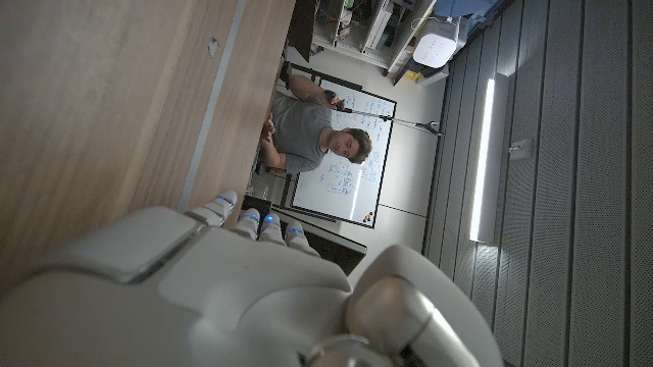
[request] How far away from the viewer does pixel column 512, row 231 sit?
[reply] Roughly 1.59 m.
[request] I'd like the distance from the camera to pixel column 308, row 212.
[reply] It's roughly 2.09 m from the lens.
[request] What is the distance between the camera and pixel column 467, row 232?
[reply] That's 1.99 m.
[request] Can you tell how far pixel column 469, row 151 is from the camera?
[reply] About 2.23 m.
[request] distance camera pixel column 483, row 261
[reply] Its depth is about 1.77 m.
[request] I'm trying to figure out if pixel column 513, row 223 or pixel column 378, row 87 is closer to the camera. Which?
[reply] Pixel column 513, row 223.
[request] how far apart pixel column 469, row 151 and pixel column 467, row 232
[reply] Somewhere around 0.76 m.
